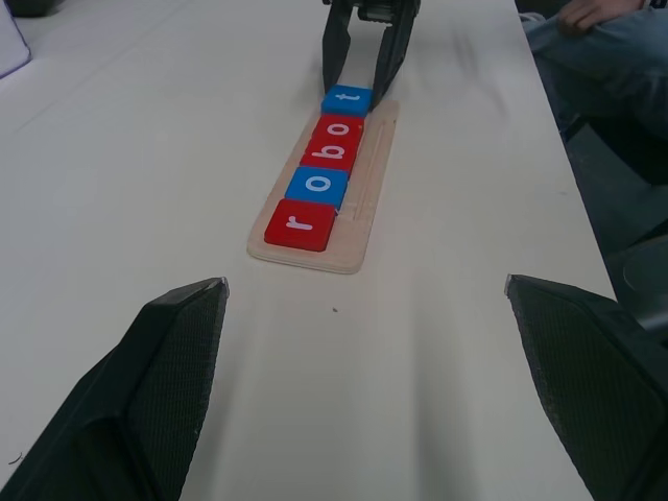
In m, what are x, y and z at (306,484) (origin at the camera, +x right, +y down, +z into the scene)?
(-0.009, 0.086, 0.150)

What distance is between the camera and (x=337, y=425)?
166 millimetres

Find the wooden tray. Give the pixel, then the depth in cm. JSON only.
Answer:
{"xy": [359, 198], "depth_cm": 25.1}

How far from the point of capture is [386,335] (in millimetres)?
193

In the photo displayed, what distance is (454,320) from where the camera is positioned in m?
0.20

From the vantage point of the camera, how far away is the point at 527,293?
0.09 metres

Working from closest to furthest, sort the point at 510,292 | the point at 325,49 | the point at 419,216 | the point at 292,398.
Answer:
the point at 510,292, the point at 292,398, the point at 419,216, the point at 325,49

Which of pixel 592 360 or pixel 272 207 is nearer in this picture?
pixel 592 360

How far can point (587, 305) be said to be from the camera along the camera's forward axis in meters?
0.07

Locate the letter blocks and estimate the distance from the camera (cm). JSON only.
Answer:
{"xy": [325, 172], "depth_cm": 25.9}

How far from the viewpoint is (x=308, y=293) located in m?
0.21

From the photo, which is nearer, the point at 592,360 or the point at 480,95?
the point at 592,360

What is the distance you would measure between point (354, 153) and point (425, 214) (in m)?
0.07

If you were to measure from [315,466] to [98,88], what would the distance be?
36.4cm

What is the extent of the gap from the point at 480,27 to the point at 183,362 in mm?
509

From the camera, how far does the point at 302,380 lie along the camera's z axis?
0.18 metres

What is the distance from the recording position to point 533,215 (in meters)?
0.25

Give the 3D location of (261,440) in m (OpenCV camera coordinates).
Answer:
(-0.028, 0.074, 0.161)

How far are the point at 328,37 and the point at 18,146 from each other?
24.3 centimetres
